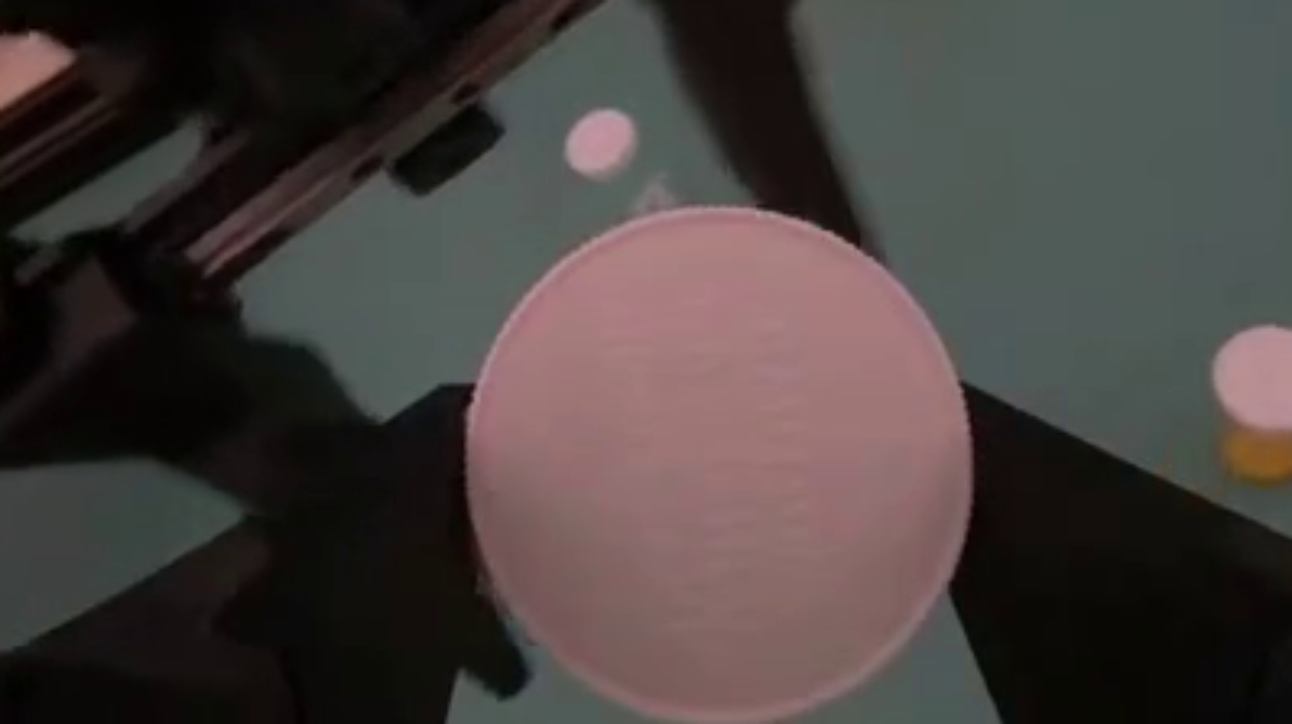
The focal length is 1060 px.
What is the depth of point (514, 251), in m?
0.458
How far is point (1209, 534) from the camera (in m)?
0.071
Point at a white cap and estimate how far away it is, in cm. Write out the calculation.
Pixel: (1274, 368)
Edge pixels: (1277, 329), (1277, 430)
Size in the image = 430 − 329 = 101 px
Actual size ≈ 2.5 cm
Distance from the camera = focal length × actual size / size in the image = 1060 × 2.5 / 101 = 26.2 cm
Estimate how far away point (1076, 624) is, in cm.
7.7
